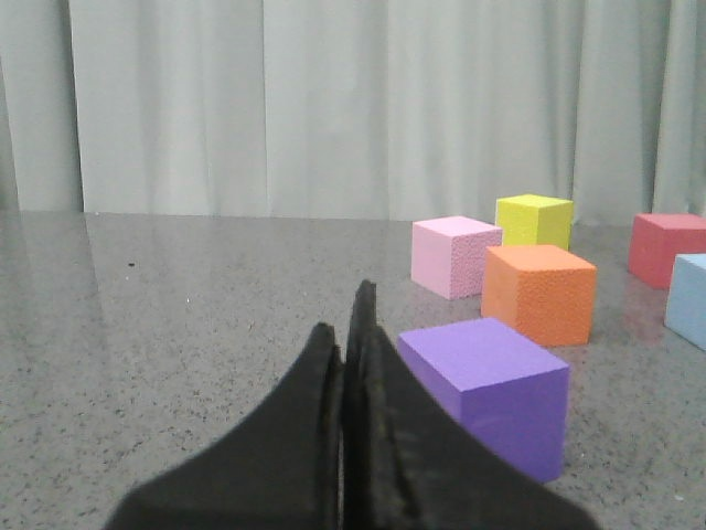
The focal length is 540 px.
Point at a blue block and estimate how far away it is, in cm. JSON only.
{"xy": [685, 319], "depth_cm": 41.5}
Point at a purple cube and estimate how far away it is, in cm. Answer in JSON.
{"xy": [496, 381], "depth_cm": 23.7}
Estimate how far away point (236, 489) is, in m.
0.058
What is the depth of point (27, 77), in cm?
79.8
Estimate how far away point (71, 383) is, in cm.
34.9
